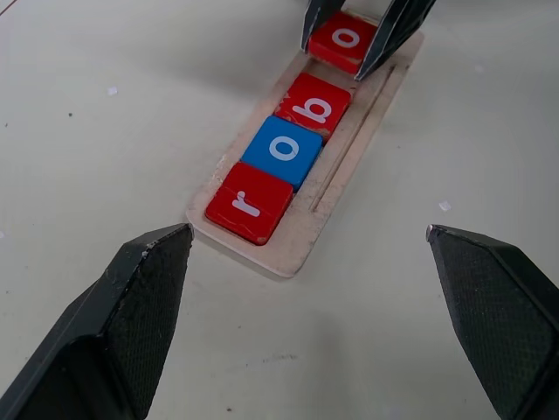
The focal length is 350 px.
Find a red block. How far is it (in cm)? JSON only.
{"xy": [249, 205], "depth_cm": 15.5}
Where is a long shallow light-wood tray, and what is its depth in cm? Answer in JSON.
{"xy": [284, 254], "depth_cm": 15.2}
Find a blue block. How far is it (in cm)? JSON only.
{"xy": [284, 149], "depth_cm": 16.6}
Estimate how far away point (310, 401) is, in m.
0.13
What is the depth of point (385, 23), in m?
0.16
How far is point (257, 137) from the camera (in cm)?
16.9
